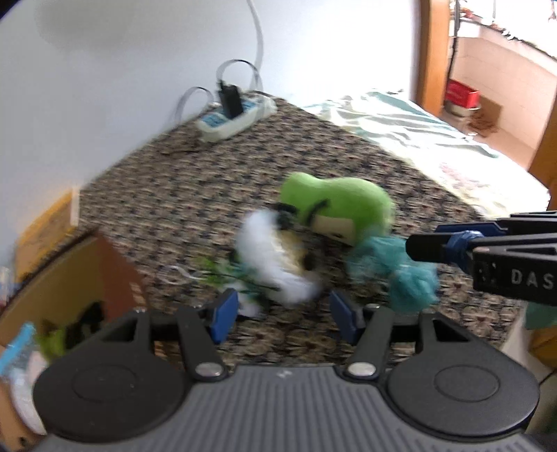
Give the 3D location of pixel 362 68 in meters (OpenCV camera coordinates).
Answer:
(0.301, -0.655, 0.859)

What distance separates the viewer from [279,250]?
0.791 ft

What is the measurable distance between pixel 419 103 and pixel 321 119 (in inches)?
42.31

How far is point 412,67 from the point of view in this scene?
3.318ft

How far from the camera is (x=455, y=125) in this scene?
141.7 centimetres

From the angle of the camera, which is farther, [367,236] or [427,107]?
[427,107]

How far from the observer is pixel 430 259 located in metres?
0.14

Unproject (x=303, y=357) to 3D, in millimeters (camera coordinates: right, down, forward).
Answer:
(15, 127, 238)

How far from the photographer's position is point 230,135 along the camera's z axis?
51.4cm

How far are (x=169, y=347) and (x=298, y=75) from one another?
2.701 ft

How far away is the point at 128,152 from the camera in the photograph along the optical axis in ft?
1.88

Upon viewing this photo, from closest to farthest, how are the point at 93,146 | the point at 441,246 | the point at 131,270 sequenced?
the point at 441,246 < the point at 131,270 < the point at 93,146

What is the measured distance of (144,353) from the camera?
0.195 feet

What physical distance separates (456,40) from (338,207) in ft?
5.27

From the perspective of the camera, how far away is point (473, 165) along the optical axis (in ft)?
1.79

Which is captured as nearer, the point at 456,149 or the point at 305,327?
the point at 305,327

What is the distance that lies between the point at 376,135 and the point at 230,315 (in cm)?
67.0

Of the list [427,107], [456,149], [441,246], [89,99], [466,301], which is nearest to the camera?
[441,246]

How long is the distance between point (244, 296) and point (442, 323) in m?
0.21

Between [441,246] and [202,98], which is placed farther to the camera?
[202,98]

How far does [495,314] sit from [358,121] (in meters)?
0.64

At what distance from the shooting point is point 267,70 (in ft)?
2.19

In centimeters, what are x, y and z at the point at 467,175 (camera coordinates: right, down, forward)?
(45.0, -14.1, 52.3)
